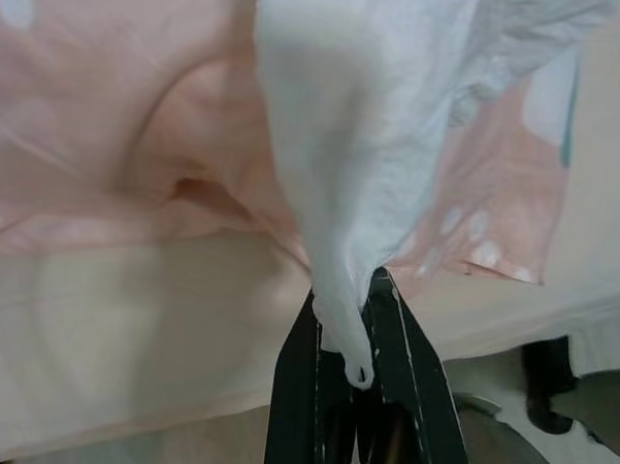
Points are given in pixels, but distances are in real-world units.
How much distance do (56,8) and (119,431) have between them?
20.8 centimetres

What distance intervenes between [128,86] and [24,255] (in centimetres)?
13.5

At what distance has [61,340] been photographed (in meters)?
0.225

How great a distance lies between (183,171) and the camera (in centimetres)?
15.7

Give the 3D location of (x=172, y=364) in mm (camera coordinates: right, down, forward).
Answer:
(-73, 71, 225)

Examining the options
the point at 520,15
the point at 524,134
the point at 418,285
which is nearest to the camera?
the point at 520,15

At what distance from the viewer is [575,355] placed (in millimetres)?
684

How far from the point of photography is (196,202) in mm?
188

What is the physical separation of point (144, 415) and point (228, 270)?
0.301ft

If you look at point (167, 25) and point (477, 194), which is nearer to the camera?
point (167, 25)

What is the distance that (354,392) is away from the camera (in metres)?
0.070

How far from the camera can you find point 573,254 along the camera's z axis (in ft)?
0.762

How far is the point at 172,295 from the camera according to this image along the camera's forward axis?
221mm

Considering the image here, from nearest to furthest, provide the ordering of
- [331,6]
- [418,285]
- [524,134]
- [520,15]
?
1. [331,6]
2. [520,15]
3. [524,134]
4. [418,285]

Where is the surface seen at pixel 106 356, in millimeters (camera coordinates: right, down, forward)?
(-108, 66, 225)

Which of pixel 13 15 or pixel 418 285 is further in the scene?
pixel 418 285

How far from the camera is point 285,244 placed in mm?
208

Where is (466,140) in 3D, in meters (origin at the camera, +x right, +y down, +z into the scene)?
(0.058, -0.034, 0.153)

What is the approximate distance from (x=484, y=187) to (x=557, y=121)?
0.039m

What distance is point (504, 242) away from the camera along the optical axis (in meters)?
0.196

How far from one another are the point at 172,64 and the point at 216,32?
0.016 meters

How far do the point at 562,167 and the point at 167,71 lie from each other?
16.6 cm

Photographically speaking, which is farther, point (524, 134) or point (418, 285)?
point (418, 285)
